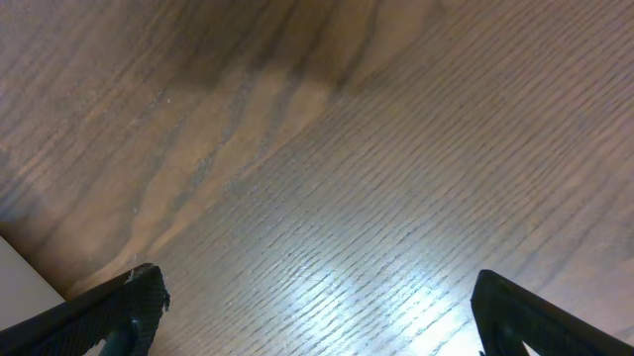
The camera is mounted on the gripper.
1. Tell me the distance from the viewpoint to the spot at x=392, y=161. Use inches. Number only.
7.2
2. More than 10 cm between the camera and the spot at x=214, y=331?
yep
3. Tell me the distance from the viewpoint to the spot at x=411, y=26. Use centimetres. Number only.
16.9
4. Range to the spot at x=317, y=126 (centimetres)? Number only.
18.0
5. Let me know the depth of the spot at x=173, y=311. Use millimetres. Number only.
205
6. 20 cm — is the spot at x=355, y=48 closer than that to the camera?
yep
